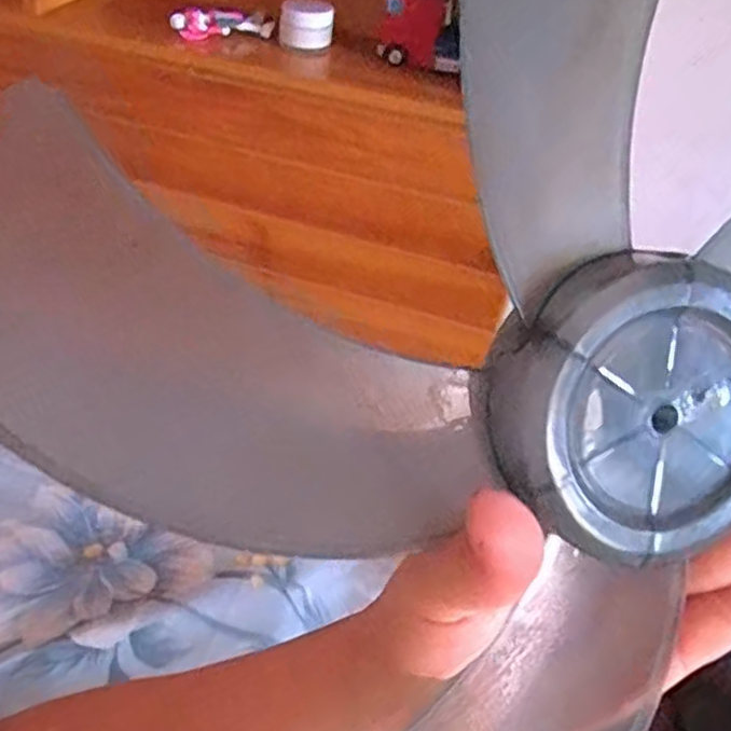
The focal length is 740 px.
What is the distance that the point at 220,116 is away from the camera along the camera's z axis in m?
0.709

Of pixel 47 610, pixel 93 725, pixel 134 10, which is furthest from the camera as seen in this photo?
pixel 134 10

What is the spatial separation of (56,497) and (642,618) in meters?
0.633

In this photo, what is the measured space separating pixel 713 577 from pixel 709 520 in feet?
0.074

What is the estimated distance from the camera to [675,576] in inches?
8.82

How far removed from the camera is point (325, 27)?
70.6cm

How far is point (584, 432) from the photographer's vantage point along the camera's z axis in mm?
198

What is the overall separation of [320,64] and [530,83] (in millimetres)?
580

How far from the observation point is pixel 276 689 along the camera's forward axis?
266mm

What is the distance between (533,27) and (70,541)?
0.658 m

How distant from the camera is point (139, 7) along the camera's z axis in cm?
86.3

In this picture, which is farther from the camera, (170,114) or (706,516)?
(170,114)

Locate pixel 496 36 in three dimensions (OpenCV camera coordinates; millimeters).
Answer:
(31, -79, 176)

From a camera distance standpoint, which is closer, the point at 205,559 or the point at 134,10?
the point at 205,559

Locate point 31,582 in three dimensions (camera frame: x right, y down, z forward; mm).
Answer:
(-303, 196, 663)

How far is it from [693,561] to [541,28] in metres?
0.155

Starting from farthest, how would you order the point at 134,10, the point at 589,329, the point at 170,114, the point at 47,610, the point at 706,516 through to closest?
the point at 134,10 → the point at 170,114 → the point at 47,610 → the point at 706,516 → the point at 589,329

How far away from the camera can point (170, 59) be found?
71.1 centimetres

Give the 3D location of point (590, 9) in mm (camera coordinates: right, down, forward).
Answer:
(59, -95, 195)

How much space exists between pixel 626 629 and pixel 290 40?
64.1 cm

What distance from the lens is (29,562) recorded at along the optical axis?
677 millimetres

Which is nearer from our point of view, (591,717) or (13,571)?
(591,717)

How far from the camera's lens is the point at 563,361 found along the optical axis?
0.631ft
